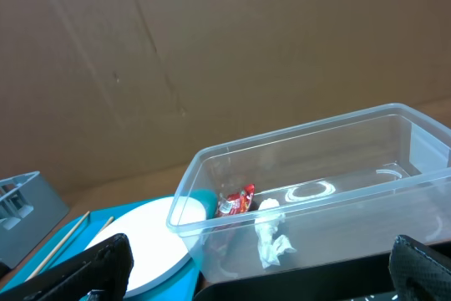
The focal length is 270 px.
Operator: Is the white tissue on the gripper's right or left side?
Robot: right
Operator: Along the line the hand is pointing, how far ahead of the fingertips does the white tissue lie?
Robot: roughly 14.4cm
